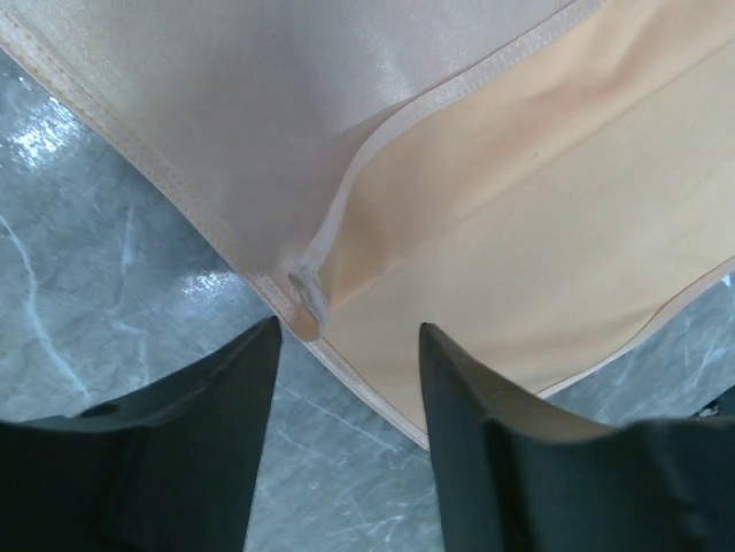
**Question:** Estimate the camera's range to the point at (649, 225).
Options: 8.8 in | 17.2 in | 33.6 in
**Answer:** 8.8 in

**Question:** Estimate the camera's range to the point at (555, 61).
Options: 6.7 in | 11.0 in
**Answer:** 6.7 in

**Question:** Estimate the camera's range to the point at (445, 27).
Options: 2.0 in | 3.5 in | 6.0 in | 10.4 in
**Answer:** 6.0 in

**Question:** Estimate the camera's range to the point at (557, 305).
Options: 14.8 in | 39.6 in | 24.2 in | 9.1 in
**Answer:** 9.1 in

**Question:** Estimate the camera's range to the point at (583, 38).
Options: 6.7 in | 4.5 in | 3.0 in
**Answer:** 6.7 in

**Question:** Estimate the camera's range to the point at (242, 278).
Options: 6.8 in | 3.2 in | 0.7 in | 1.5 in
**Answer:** 6.8 in

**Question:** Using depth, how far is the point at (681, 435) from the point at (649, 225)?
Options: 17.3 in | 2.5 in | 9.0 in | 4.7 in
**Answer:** 9.0 in

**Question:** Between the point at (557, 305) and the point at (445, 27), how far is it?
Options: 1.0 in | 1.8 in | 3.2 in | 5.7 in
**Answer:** 5.7 in

